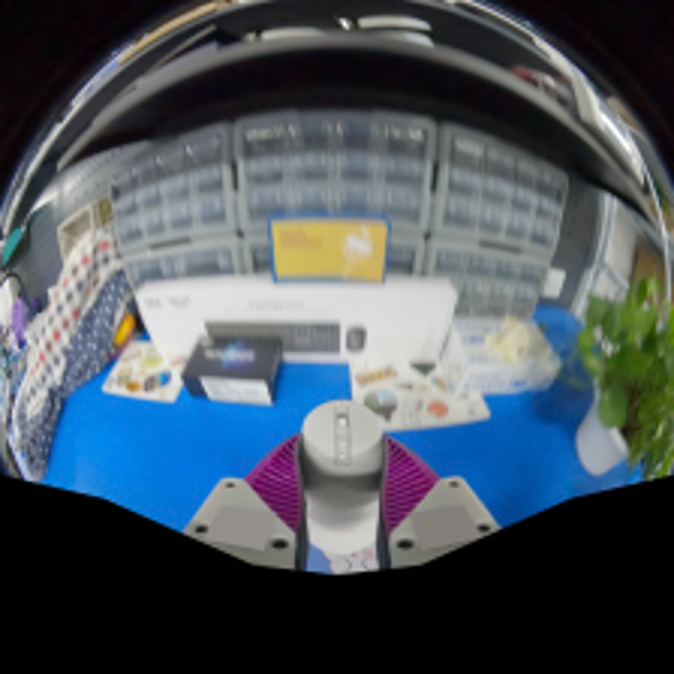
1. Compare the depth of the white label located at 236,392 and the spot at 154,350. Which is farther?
the spot at 154,350
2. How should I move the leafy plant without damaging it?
Hold it by its white pot and keep it upright, so the leaves and stems aren't crushed.
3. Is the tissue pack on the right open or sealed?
It looks open, with pale, crumpled material sticking out of the top.
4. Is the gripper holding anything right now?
Yes, it has a rounded, light grey object between its purple fingers.
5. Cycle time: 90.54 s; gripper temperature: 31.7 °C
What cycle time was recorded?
The recorded cycle time was 90.54 s.
